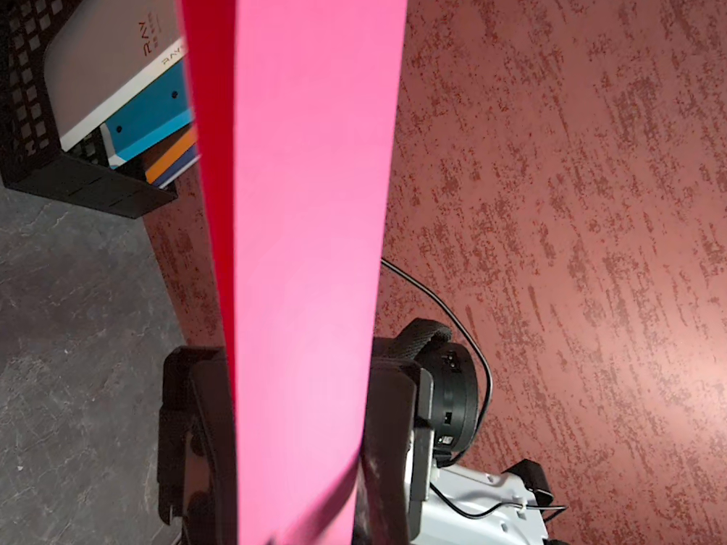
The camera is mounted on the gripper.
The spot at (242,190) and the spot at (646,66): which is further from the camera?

the spot at (646,66)

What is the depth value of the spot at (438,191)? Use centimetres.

about 77.6 cm

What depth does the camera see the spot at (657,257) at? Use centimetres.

about 75.8 cm

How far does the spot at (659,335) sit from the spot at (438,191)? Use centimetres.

about 34.6 cm

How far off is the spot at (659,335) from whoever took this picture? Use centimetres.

about 76.6 cm

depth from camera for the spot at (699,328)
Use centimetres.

about 76.2 cm

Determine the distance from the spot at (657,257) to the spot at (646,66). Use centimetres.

about 23.3 cm

